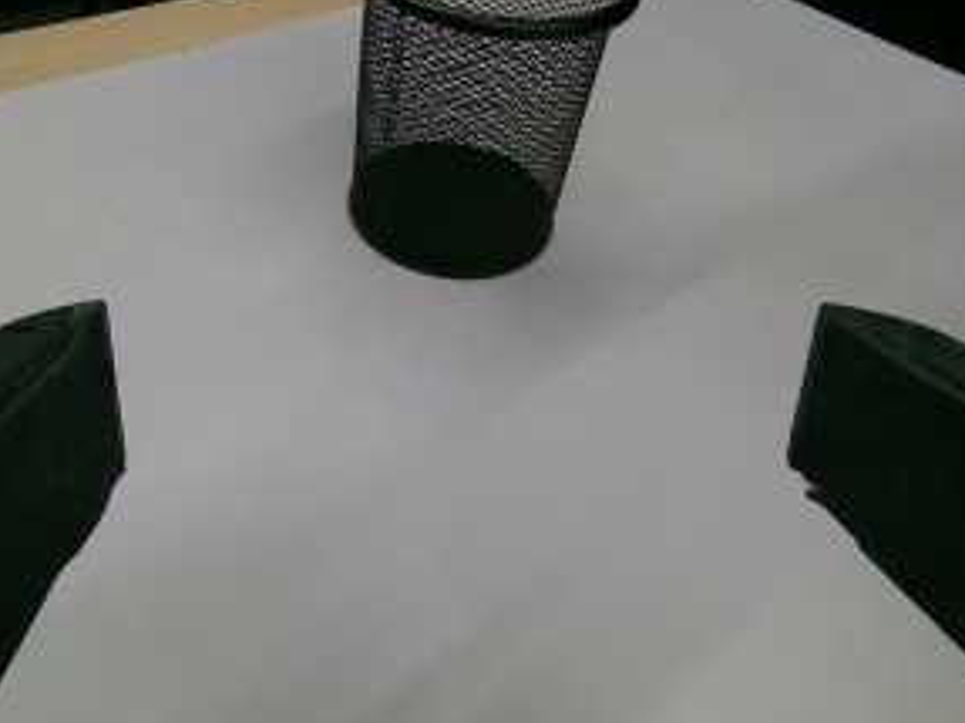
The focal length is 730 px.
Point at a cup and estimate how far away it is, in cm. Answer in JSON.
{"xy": [479, 116], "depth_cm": 22.5}
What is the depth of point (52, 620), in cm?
17.6
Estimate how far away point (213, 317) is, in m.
0.248
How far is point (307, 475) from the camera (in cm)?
21.0
